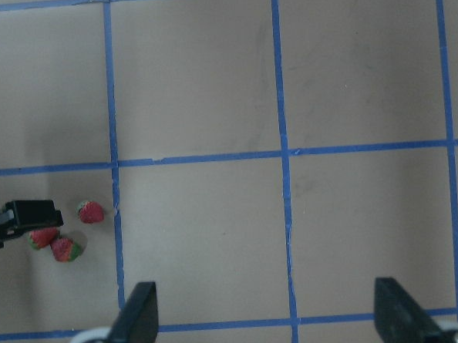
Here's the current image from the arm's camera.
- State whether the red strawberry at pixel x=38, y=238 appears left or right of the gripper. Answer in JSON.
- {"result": "left"}
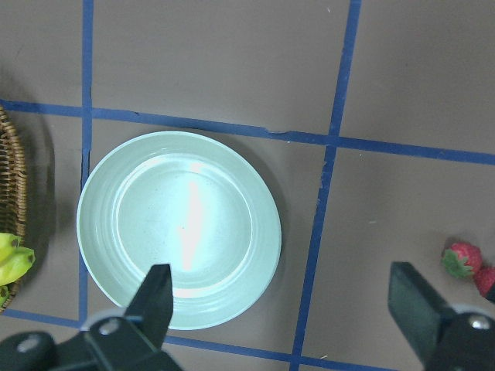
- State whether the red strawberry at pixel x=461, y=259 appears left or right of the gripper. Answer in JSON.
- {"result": "right"}
